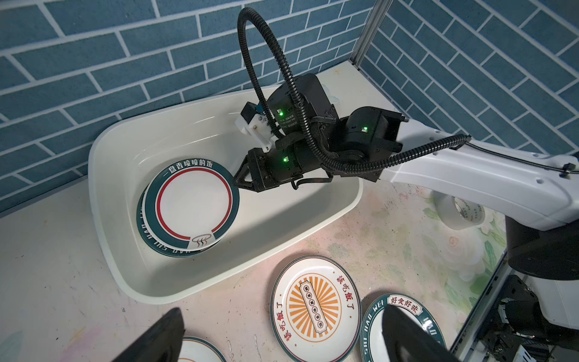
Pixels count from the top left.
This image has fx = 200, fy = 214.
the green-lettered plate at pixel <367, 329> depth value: 39 cm
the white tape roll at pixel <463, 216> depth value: 54 cm
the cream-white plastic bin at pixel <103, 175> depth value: 35 cm
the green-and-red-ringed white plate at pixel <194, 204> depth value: 42 cm
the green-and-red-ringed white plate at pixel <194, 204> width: 18 cm
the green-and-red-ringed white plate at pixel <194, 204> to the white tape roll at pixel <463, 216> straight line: 68 cm
